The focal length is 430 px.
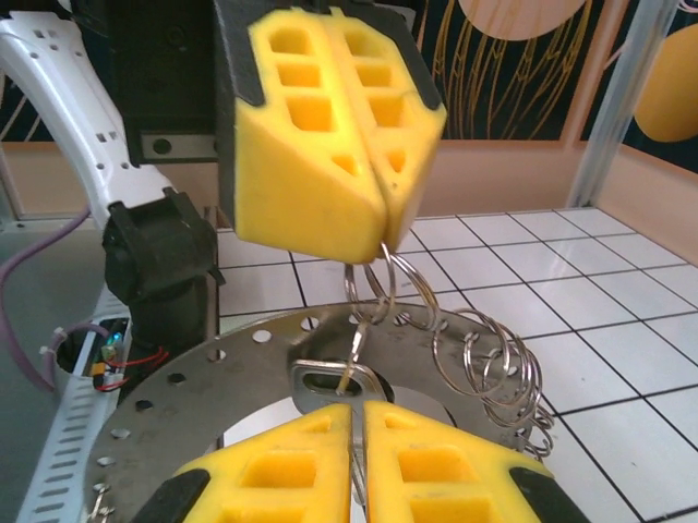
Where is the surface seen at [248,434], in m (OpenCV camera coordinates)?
(-0.084, 0.140, 0.356)

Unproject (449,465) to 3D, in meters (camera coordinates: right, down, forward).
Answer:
(0.017, 0.033, 0.071)

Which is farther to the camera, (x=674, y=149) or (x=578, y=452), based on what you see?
(x=674, y=149)

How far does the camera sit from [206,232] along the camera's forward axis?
38.6cm

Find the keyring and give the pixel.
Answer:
(378, 308)

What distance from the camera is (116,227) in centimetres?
34.2

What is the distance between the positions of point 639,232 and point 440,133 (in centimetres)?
80.7

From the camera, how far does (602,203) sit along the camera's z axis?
85.6 cm

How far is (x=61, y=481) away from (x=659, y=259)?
0.794m

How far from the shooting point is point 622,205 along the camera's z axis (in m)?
0.813

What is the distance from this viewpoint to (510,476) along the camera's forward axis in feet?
0.200

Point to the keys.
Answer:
(331,381)

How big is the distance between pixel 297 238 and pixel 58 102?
37.2cm

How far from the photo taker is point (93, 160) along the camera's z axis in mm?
353

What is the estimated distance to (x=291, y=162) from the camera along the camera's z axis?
0.085 metres

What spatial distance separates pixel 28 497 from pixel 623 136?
979 millimetres

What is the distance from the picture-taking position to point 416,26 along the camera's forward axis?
0.508 ft

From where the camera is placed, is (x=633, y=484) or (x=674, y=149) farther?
(x=674, y=149)

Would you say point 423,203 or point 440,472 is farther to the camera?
point 423,203
